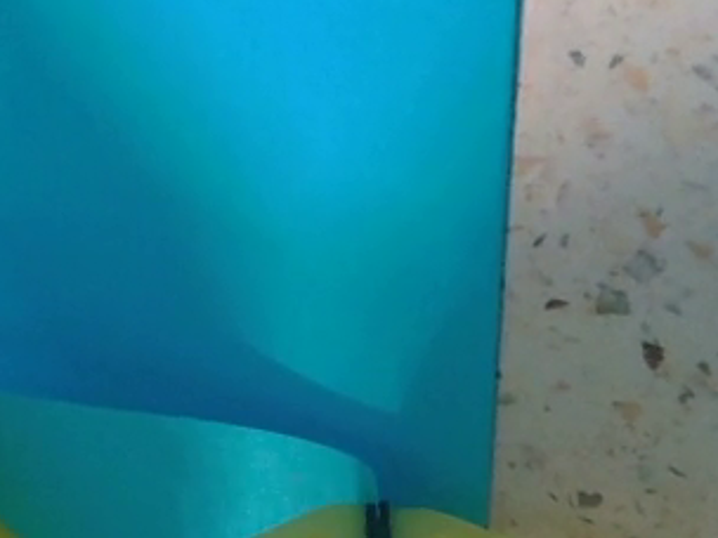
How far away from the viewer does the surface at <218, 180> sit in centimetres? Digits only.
10.0
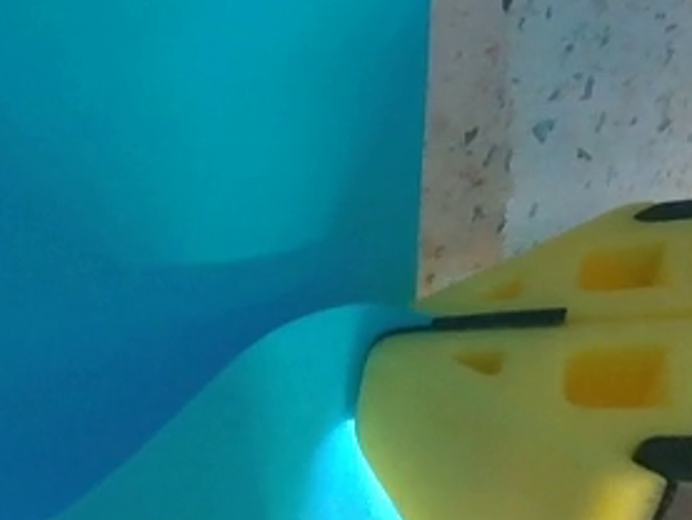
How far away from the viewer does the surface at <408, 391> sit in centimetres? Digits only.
10.2
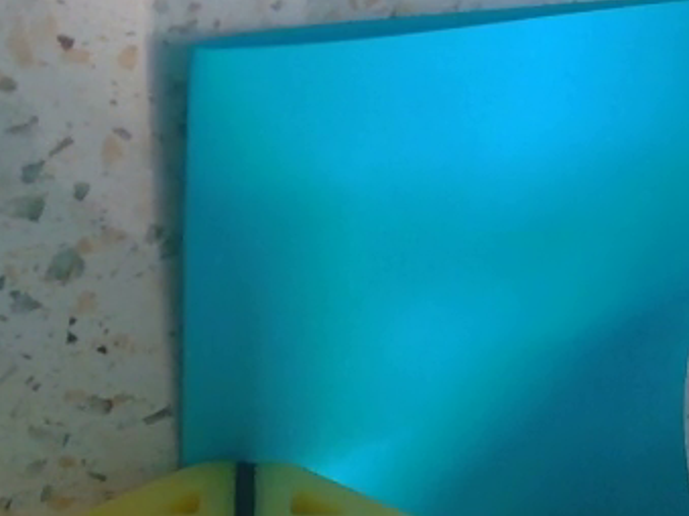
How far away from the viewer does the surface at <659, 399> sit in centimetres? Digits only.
14.4
